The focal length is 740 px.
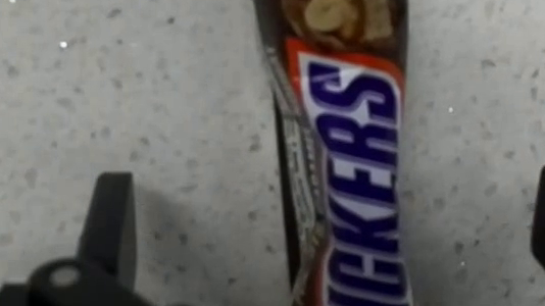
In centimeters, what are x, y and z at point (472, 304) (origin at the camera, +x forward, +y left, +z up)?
(19.7, -5.0, -3.8)

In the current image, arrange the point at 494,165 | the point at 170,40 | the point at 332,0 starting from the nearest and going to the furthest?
the point at 332,0
the point at 170,40
the point at 494,165

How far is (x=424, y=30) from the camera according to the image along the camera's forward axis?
0.568 feet

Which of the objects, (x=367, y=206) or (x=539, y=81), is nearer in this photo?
(x=367, y=206)

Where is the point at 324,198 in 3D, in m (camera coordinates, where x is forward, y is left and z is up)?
(0.156, -0.010, -0.009)

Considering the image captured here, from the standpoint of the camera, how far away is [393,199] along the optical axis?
152mm

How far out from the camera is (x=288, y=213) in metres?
0.18

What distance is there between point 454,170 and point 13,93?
10.5cm

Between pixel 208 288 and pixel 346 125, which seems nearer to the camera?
pixel 346 125

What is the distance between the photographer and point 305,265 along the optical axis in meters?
0.17

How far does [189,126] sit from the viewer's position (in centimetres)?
17.1

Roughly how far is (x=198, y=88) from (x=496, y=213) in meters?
0.08

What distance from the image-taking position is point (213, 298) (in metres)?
0.18

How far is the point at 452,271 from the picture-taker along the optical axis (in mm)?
193

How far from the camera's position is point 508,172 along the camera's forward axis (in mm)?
187

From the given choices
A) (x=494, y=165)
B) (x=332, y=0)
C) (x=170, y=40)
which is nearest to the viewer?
(x=332, y=0)

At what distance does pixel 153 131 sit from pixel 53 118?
2.3 centimetres

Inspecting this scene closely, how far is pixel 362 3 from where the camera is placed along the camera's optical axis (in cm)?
14.5

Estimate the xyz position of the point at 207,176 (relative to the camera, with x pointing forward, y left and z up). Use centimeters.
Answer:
(17.5, 1.5, -0.6)

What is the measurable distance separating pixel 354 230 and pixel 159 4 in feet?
0.21

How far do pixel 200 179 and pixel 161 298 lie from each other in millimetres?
32

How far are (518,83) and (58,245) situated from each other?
0.377ft

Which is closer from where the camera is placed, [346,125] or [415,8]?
[346,125]
